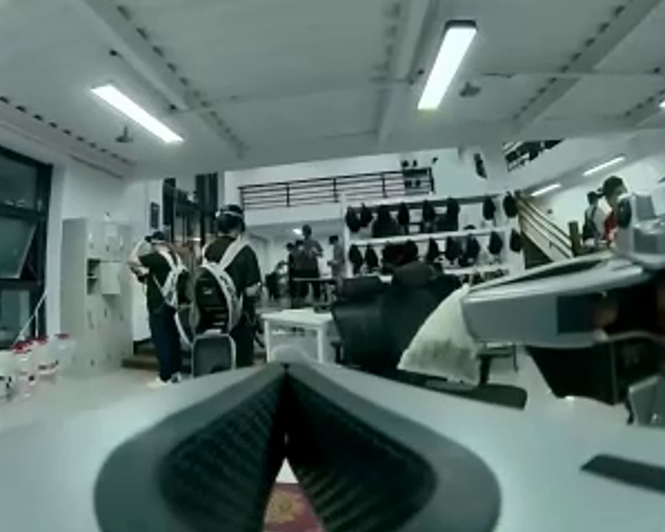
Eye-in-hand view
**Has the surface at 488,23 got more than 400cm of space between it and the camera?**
no

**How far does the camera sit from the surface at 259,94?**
around 286cm

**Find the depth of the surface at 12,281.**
around 275cm

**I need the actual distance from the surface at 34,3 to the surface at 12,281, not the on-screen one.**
around 301cm

